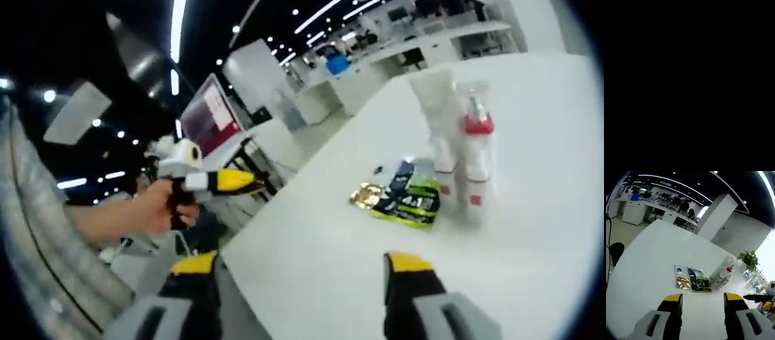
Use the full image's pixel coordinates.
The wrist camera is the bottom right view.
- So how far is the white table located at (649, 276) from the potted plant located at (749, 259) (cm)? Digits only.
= 117.2
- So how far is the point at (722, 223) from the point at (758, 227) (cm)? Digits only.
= 151.2
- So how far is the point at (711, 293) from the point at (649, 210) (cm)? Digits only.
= 312.1
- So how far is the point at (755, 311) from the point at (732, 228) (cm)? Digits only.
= 357.9
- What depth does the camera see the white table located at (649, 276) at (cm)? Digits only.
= 24.8
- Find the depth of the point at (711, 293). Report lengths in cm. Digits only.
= 32.2
